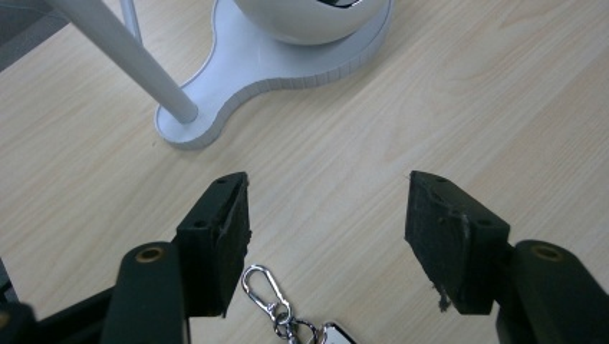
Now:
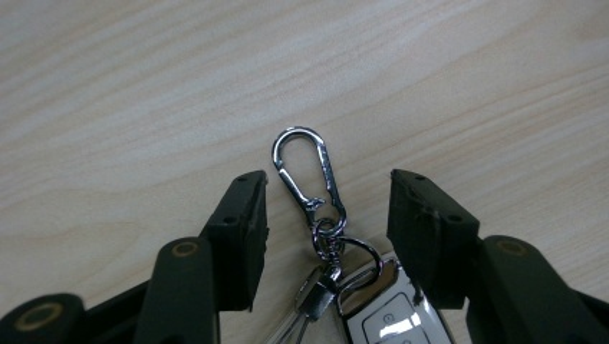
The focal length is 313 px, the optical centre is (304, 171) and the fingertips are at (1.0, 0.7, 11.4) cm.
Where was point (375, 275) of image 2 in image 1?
[316, 334]
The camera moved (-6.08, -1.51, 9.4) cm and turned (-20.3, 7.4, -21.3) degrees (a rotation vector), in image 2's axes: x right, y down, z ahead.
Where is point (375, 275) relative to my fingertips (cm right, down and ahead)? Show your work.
In image 1: (316, 334)
Lens distortion: small
Without the rotation = (316, 334) rotated by (20.3, -7.4, 21.3) degrees = (242, 201)
Parallax in x = 242 - 375 = -133 px
Pixels from centre = 242 - 304 = -62 px
Depth = (focal length * move right - pixels from centre * move ahead) / parallax = (313 * (-6.08) - (-62) * 9.4) / (-133) = (-1903.04 - (-582.8)) / (-133) = -1320.24 / (-133) = 9.9 cm
Right of the camera = (x - centre x) * depth / focal length = (375 - 304) * 9.9 / 313 = 2.2 cm
Down from the camera = (y - centre y) * depth / focal length = (275 - 171) * 9.9 / 313 = 3.3 cm
From the fingertips = (right, down, depth) - fingertips = (2.2, 3.3, 9.9) - (1.0, 0.7, 11.4) = (1.2, 2.6, -1.5) cm
Between the fingers? no
